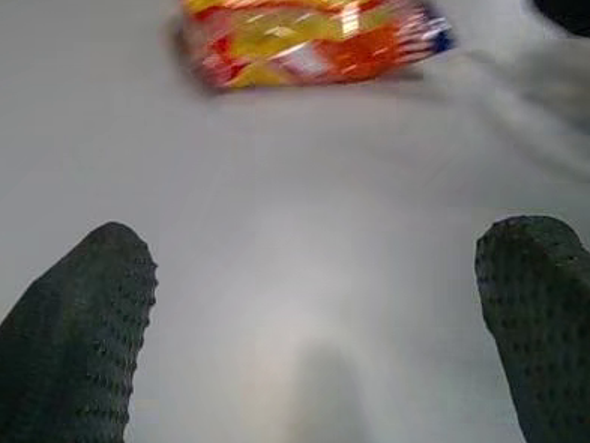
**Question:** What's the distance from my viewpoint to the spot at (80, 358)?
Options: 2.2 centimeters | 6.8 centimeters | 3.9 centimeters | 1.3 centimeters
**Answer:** 6.8 centimeters

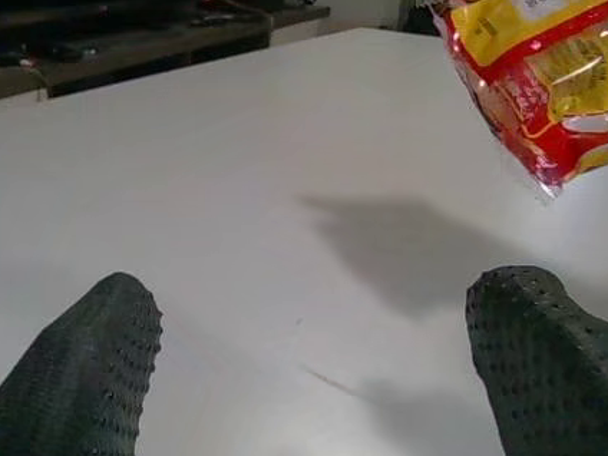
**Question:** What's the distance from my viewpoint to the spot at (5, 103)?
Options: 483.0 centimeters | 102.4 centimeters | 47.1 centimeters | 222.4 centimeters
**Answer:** 102.4 centimeters

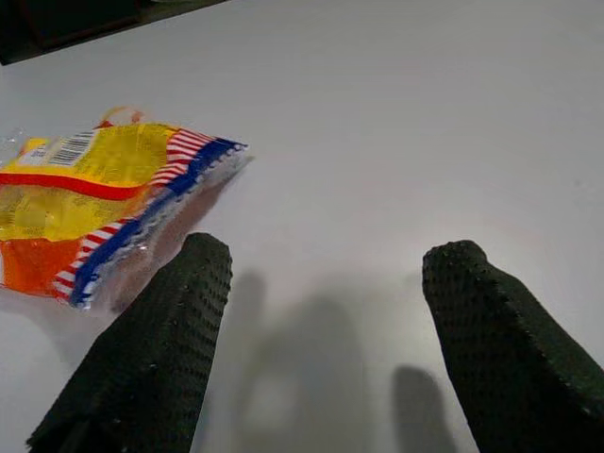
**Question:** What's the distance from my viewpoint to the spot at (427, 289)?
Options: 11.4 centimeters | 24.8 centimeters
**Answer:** 11.4 centimeters

